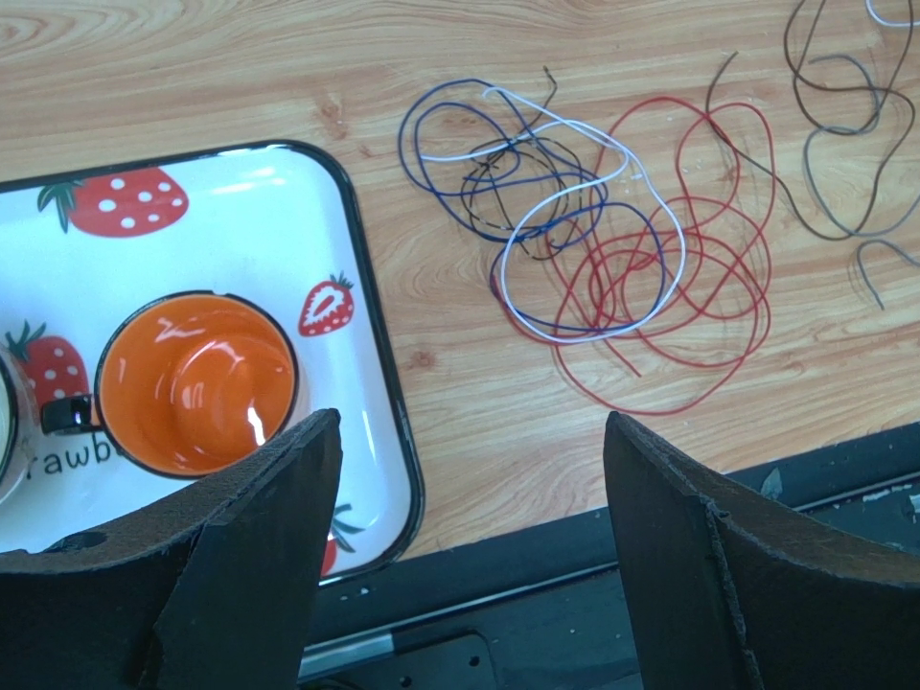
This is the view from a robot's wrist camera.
- Would taping a card over the right half of the image leave the strawberry-print tray at [42, 255] mostly uncovered?
- yes
- Is the right half of the image free of the part of the strawberry-print tray at [42, 255]?
- yes
